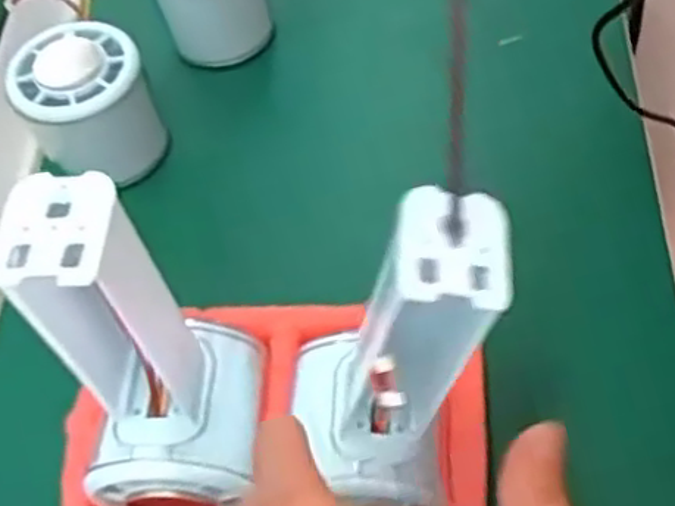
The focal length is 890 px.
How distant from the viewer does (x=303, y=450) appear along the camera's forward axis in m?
0.246

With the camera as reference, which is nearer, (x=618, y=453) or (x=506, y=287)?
(x=506, y=287)

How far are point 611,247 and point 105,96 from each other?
30.3cm

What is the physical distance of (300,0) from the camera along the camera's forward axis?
19.79 inches

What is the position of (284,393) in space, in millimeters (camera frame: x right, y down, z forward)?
(-19, 51, 330)

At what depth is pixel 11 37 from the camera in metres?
0.468

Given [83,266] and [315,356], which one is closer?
[83,266]

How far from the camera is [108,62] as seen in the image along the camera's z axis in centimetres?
40.5

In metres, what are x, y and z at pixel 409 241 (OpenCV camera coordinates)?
(0.017, -0.003, 0.209)

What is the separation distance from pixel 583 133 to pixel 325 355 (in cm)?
29.9

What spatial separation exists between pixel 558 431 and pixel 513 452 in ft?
0.049

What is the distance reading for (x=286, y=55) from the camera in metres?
0.497

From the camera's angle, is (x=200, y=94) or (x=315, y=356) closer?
(x=315, y=356)

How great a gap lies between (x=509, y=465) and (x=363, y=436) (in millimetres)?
50

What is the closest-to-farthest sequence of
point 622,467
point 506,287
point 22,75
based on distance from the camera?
point 506,287 < point 22,75 < point 622,467

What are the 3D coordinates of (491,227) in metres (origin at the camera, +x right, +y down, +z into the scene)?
(0.038, -0.006, 0.214)

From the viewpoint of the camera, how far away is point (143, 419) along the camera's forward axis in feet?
0.972

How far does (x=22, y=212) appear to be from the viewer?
22.7cm

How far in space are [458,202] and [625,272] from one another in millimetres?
338

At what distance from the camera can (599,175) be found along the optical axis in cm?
53.4

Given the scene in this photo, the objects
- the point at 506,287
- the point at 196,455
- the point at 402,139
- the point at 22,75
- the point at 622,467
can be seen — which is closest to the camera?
the point at 506,287

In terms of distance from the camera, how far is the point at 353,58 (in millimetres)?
512

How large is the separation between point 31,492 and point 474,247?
0.819ft
